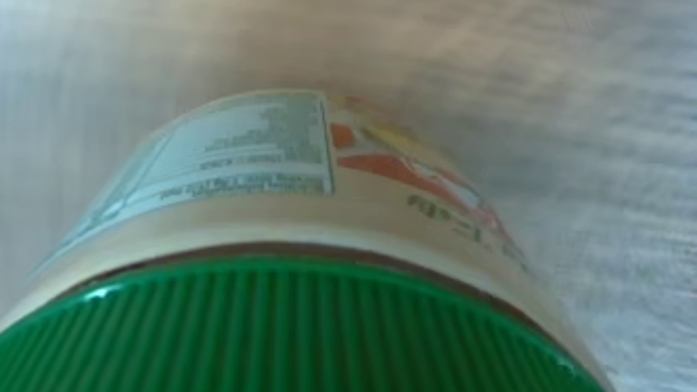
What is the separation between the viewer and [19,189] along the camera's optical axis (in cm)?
13.9

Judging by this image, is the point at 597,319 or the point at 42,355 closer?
the point at 42,355

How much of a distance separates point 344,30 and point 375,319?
77mm

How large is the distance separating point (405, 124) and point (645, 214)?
55 millimetres

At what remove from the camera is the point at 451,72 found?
0.136 meters

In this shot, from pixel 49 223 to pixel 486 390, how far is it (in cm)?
10.9

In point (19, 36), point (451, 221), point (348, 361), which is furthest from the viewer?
point (19, 36)

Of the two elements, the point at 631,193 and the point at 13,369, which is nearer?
the point at 13,369

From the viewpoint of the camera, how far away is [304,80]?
13.5 centimetres

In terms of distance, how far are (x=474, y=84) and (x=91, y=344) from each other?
0.095 metres

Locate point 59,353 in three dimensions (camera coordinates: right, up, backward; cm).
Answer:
(-2.8, -1.5, -6.5)

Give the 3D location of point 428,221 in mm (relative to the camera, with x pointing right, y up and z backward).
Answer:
(10, -3, -89)

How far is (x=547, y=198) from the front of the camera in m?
0.147

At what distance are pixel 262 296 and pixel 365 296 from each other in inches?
0.41

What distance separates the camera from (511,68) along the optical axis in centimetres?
13.7

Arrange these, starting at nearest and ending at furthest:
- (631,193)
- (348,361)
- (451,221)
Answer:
(348,361), (451,221), (631,193)

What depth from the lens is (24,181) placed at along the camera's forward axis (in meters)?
0.139

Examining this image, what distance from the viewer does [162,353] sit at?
63 millimetres

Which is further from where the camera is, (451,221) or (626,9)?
(626,9)

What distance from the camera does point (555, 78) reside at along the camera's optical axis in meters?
0.138

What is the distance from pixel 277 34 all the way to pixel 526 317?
0.248 ft

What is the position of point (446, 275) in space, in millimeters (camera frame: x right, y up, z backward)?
(11, -9, -78)

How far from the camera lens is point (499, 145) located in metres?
0.142
